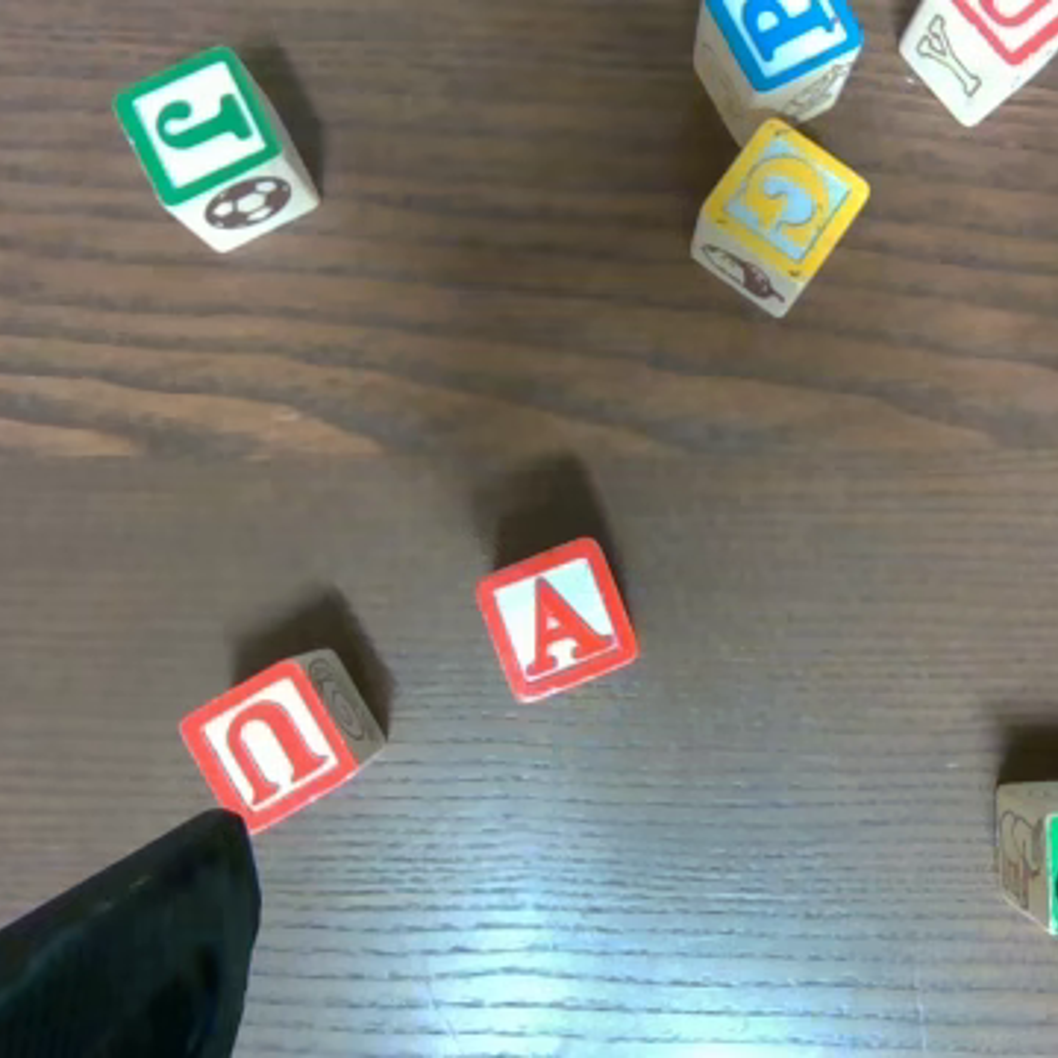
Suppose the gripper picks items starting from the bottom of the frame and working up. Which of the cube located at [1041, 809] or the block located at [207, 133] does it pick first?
the cube
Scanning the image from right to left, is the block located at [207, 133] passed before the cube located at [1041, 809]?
no
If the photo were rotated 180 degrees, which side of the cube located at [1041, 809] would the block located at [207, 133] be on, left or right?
right
